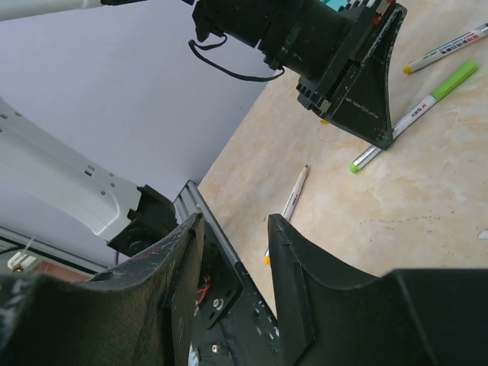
Checking alignment with the green cap at (468, 68): does the arm go left or right? -> right
By how much should the gripper move forward to bring its tips level with the green cap at (468, 68)? -> 0.163 meters
